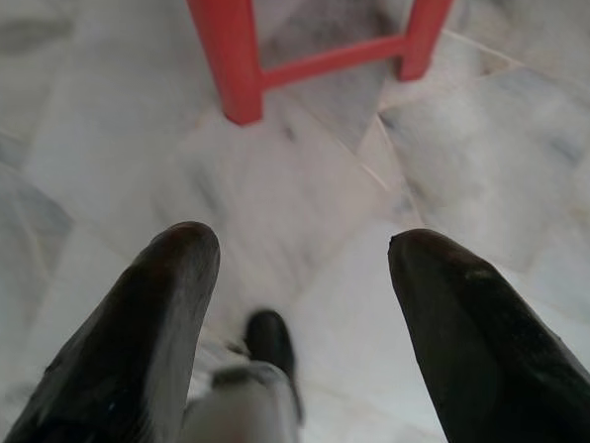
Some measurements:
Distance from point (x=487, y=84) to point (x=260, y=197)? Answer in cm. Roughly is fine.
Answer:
41cm
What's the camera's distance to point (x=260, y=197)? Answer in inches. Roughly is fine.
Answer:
26in
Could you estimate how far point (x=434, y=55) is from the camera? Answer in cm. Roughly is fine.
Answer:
66cm
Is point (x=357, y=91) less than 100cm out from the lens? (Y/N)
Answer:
Y
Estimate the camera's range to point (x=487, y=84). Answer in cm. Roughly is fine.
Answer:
65cm
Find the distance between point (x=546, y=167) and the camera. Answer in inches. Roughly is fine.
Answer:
25in
